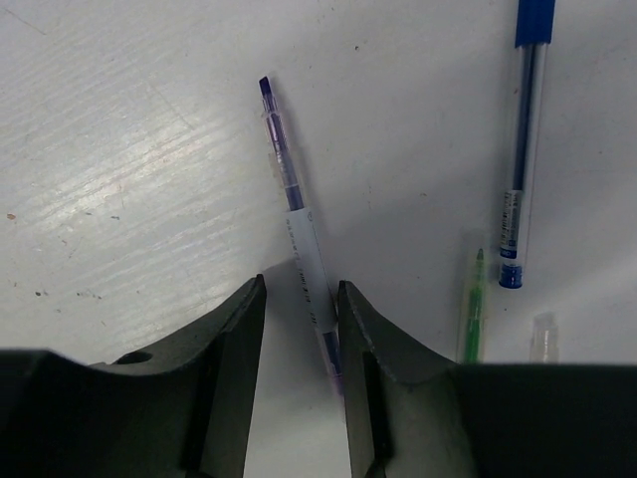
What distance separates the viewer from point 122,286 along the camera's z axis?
6.04 inches

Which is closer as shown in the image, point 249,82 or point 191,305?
point 249,82

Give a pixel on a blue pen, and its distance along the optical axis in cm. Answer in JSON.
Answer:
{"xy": [523, 179], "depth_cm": 13.7}

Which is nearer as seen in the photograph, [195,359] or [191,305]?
[195,359]

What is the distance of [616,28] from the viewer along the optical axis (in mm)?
128

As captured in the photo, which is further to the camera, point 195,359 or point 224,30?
point 224,30

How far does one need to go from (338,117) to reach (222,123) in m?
0.041

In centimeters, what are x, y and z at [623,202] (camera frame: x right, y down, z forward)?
(11.4, -1.4, 14.3)

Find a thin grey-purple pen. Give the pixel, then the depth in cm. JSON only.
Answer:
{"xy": [300, 232], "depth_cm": 14.7}

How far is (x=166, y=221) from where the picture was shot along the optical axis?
0.147m

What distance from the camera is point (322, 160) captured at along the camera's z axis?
0.140m

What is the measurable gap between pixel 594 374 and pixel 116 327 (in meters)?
0.165

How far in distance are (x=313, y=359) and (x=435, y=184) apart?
85 millimetres

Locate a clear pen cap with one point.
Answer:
(542,340)

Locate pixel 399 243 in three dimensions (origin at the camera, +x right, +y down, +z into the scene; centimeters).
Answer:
(3.1, 0.1, 14.8)

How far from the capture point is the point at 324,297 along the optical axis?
0.151m

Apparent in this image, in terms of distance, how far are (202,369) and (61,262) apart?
0.387 feet

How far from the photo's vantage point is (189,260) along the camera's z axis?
0.494 feet

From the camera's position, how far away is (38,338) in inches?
6.29

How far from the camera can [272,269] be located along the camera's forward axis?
15.1 centimetres

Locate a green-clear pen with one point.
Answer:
[475,310]
